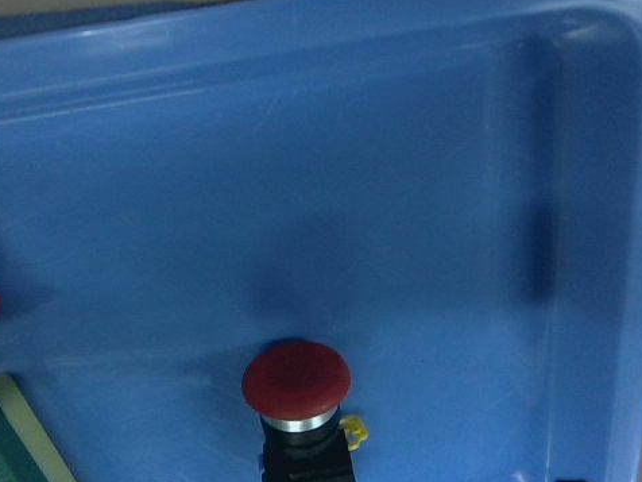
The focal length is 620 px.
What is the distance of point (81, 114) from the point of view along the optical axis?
0.598 feet

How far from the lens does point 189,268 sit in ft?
0.689

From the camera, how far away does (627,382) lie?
0.216 meters

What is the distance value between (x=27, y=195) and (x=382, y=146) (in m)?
0.111

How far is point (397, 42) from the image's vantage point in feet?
0.555

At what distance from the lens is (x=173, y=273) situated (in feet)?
0.689

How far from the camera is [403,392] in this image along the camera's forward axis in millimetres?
247

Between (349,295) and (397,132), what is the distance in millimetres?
60

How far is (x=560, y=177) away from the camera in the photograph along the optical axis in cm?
21.3

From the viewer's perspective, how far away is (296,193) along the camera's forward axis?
203 millimetres

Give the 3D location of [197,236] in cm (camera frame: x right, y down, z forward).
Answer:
(-4.1, -0.1, 20.5)

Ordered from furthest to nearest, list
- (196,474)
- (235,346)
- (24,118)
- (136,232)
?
(196,474), (235,346), (136,232), (24,118)

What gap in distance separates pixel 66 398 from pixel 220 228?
9.0 centimetres

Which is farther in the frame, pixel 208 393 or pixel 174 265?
pixel 208 393

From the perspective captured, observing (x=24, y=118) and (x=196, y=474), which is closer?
(x=24, y=118)

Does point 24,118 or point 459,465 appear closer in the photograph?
point 24,118

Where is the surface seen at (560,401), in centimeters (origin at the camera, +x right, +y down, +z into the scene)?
(9.7, 6.5, 25.2)

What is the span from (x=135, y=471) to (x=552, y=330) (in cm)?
17.5

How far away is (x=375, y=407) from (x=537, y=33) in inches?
5.82

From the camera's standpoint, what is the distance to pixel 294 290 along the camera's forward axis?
21.9 centimetres

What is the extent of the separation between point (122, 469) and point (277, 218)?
4.90 inches

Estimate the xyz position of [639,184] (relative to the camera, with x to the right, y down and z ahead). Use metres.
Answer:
(0.092, -0.016, 0.182)

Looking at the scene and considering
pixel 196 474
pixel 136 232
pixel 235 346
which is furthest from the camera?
pixel 196 474
